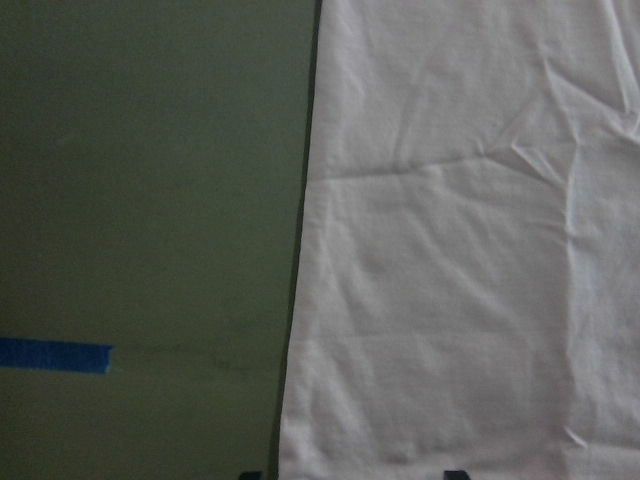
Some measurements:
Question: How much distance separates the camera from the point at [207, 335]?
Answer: around 16.7 cm

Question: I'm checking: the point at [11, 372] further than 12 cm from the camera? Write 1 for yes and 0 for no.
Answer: 1

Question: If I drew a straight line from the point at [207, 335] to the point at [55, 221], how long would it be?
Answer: around 6.7 cm

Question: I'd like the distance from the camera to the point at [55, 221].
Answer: around 16.4 cm

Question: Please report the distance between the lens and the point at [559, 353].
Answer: around 17.9 cm

